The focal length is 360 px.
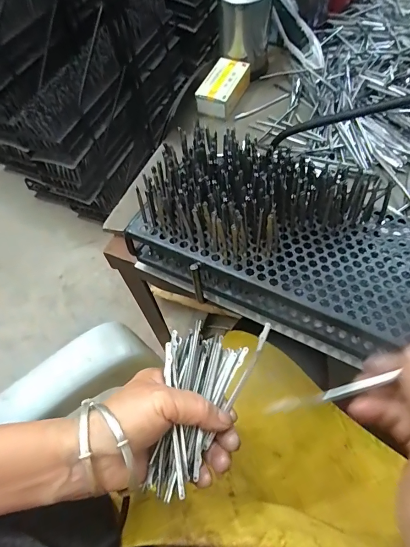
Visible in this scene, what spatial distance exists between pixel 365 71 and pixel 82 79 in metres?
0.63

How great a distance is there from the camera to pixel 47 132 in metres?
0.79

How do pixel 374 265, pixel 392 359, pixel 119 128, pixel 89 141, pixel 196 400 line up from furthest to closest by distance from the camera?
pixel 119 128 → pixel 89 141 → pixel 374 265 → pixel 196 400 → pixel 392 359

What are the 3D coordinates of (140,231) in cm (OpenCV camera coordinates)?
(-6.4, -4.1, 35.8)

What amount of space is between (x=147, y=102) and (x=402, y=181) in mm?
810

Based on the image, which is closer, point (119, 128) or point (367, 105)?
point (367, 105)

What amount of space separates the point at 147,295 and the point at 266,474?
0.26 meters

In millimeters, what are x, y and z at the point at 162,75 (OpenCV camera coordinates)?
(-120, -564, 1039)

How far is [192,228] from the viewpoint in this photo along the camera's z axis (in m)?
0.35

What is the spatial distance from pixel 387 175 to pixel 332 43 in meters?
0.29

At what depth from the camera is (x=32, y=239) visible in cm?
111.0

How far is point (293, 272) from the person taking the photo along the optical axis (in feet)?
1.06

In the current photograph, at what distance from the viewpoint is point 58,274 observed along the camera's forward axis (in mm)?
1020

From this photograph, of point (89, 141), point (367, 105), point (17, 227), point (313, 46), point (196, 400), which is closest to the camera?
point (196, 400)

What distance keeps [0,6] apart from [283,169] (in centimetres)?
81.0

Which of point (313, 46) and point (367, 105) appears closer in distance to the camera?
point (367, 105)

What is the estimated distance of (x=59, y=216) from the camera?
3.760 feet

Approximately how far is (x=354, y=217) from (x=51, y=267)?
912 mm

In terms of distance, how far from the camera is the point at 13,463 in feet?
0.73

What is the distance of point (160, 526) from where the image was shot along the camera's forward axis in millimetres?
275

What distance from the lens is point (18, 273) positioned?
3.370 feet

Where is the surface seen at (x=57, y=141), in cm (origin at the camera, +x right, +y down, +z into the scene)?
(-32.2, -28.8, 79.4)

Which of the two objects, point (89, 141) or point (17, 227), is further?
point (17, 227)
